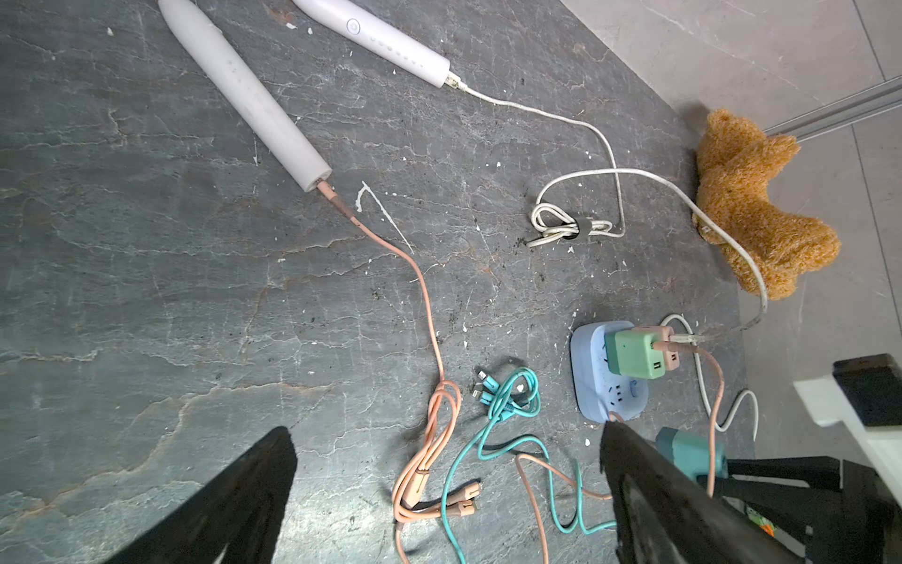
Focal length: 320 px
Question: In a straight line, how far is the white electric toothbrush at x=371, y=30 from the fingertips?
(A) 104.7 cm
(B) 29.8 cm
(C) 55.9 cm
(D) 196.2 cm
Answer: (B)

